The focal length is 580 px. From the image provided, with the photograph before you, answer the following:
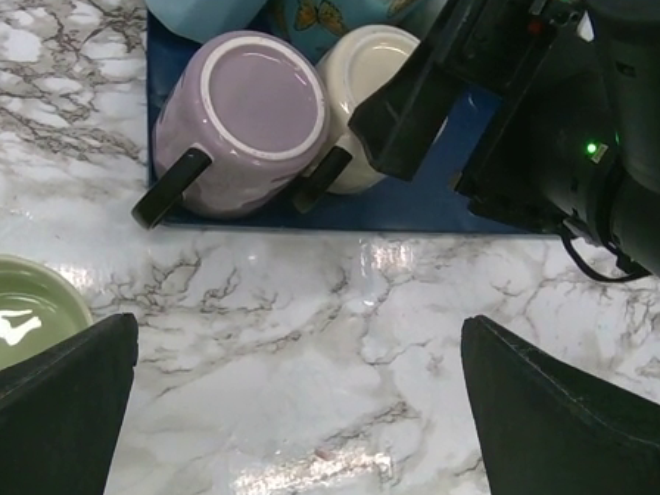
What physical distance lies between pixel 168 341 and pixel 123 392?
8.73 inches

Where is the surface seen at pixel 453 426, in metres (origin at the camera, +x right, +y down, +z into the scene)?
(0.091, 0.132, 0.424)

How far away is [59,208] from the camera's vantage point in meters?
0.342

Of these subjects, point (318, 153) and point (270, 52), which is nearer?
point (270, 52)

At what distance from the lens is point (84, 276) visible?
13.44 inches

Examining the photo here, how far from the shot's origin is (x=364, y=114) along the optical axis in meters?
0.307

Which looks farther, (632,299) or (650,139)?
(632,299)

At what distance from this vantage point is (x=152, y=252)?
35.9 cm

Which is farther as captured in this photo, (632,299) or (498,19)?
(632,299)

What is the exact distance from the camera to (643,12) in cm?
13.3

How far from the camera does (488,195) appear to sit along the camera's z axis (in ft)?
0.852

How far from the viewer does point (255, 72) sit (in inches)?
12.16

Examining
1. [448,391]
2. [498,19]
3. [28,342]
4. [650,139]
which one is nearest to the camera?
[650,139]

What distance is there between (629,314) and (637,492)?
0.501 m

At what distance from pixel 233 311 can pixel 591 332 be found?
1.018 feet

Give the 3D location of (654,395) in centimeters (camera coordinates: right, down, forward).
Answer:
(28.8, 13.1, 50.9)

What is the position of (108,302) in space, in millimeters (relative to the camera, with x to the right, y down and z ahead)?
(-134, 33, 344)

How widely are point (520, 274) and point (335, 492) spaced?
22.6cm

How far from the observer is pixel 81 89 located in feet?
1.172

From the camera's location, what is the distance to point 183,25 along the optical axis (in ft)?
1.195

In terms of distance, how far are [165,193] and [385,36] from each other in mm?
163

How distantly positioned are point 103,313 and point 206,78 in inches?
6.02

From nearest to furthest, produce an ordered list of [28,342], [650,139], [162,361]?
[650,139]
[28,342]
[162,361]
